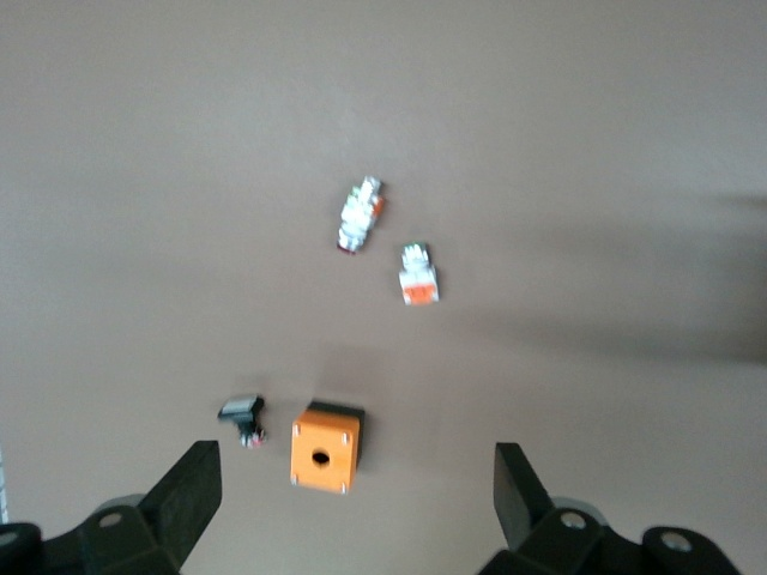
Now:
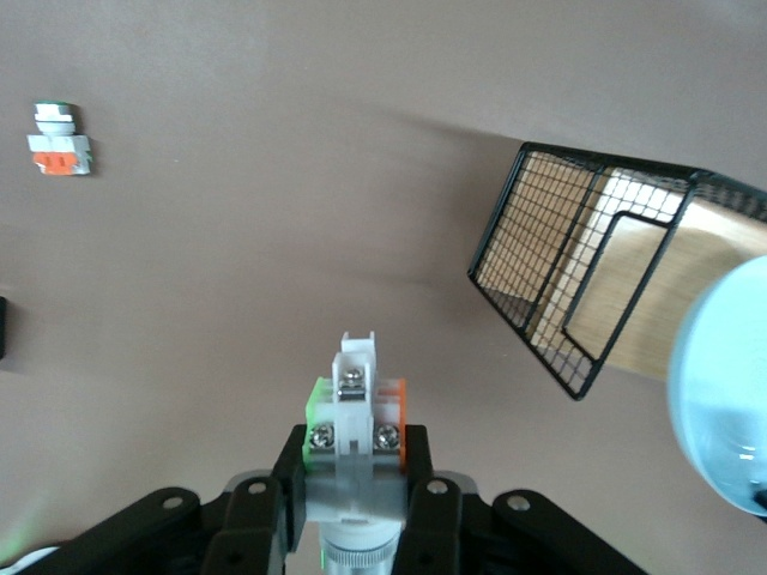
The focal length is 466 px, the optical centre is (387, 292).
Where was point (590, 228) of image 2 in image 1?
out of view
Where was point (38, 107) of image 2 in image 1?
[406, 249]
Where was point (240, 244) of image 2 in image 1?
[568, 343]
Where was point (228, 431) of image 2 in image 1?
hidden
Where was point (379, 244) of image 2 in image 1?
[715, 327]
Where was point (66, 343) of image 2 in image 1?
[411, 446]
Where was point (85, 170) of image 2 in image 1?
[437, 297]
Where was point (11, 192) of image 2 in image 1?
[374, 321]
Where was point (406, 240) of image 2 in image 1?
[747, 318]
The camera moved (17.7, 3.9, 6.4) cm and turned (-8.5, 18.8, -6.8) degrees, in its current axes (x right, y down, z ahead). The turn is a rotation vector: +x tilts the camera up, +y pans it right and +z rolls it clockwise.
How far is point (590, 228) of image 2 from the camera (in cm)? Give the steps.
Match in image 1: out of view, so can't triangulate
Estimated depth ≈ 35.0 cm
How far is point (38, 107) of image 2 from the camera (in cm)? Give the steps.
Match in image 1: (406, 249)
Lens distortion: small
With the camera's turn undone = (406, 249) rotated by (8.5, -18.8, 6.8) degrees = (258, 167)
Disparity in x = 258 - 38 = 220 px
Pixels from centre = 258 - 387 = -129 px
Depth = (focal length * move right - pixels from centre * move ahead) / disparity = (466 * 17.7 - (-129) * 6.4) / 220 = (8248.2 - (-825.6)) / 220 = 9073.8 / 220 = 41.2 cm
